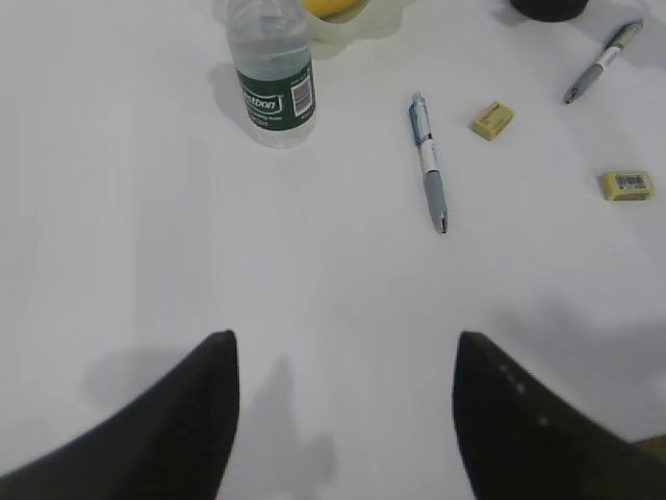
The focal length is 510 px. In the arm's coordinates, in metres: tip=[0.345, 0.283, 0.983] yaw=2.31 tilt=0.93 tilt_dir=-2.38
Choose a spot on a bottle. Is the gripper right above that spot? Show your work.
Bottle: pixel (266, 30)
Where the gripper would land: (344, 479)
Gap right in the picture ≈ -0.052 m
Gap up in the picture ≈ 0.262 m
Picture right, in the arm's axes = (cos(yaw), sin(yaw)) = (cos(2.31), sin(2.31)) = (-0.674, 0.739)
Picture up, in the arm's axes = (-sin(yaw), cos(yaw)) = (-0.739, -0.674)
Move = gap right × picture right + gap up × picture up = -0.052 × (-0.674, 0.739) + 0.262 × (-0.739, -0.674) = (-0.159, -0.215) m
Goal = tip + move = (0.345, 0.283) + (-0.159, -0.215) = (0.186, 0.068) m
Distance to move = √((-0.159)² + (-0.215)²) = 0.267 m
Lined up (within 0.02 m)? 0.267 ≥ 0.02, so no
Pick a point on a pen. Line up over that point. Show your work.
Pen: pixel (433, 184)
Where the gripper would land: (344, 479)
Gap right in the picture ≈ 0.070 m
Gap up in the picture ≈ 0.206 m
Picture right, in the arm's axes = (cos(yaw), sin(yaw)) = (cos(2.31), sin(2.31)) = (-0.674, 0.739)
Picture up, in the arm's axes = (-sin(yaw), cos(yaw)) = (-0.739, -0.674)
Move = gap right × picture right + gap up × picture up = 0.070 × (-0.674, 0.739) + 0.206 × (-0.739, -0.674) = (-0.199, -0.087) m
Goal = tip + move = (0.345, 0.283) + (-0.199, -0.087) = (0.146, 0.196) m
Distance to move = √((-0.199)² + (-0.087)²) = 0.217 m
Lined up before the move (within 0.02 m)? 0.217 ≥ 0.02, so no
